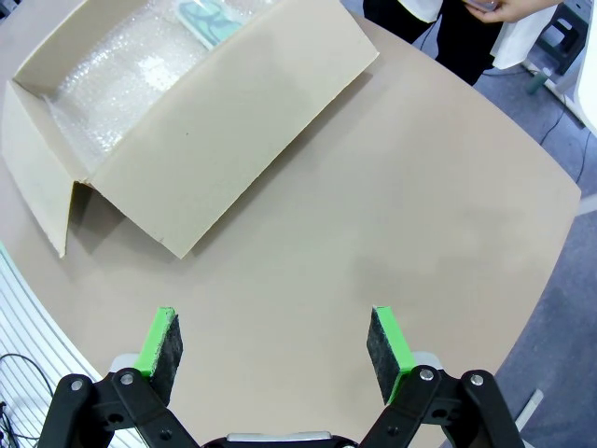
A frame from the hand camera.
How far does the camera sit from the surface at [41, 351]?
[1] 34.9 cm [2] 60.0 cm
1
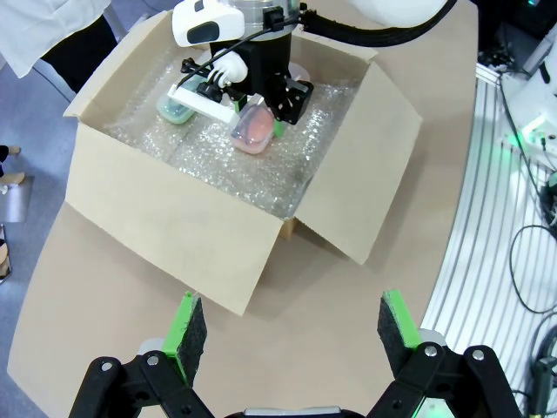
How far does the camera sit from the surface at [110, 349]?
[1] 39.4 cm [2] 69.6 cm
1
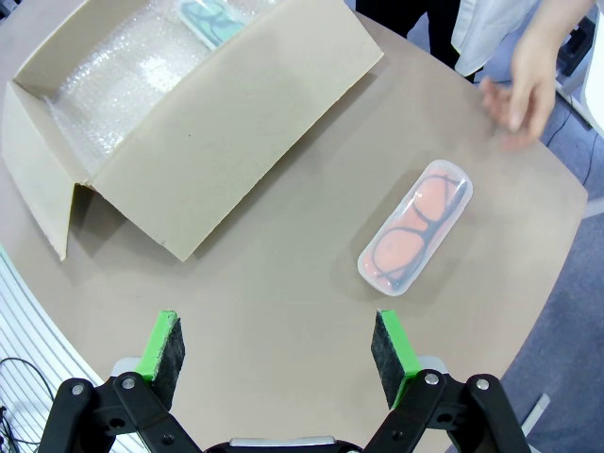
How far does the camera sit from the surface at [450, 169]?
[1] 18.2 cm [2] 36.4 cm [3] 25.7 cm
2
